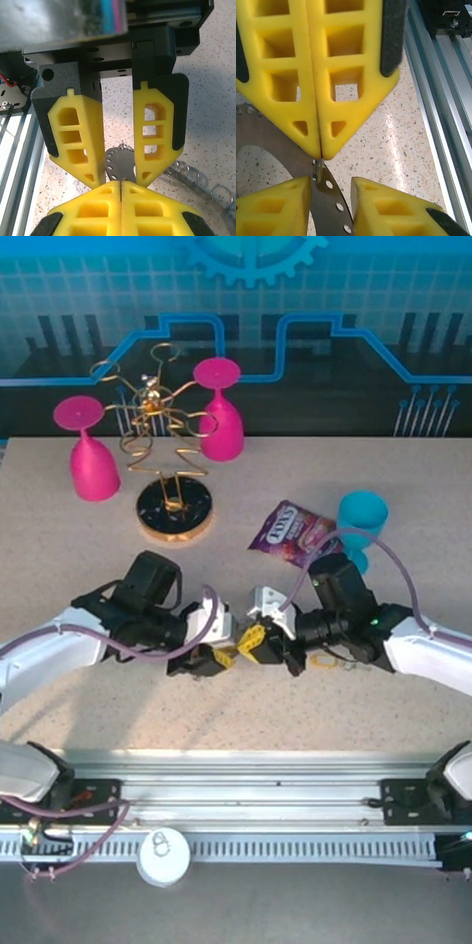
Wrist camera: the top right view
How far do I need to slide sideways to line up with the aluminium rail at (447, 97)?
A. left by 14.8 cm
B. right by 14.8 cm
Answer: B
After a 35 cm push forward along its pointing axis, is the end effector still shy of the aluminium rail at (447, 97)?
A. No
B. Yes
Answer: A
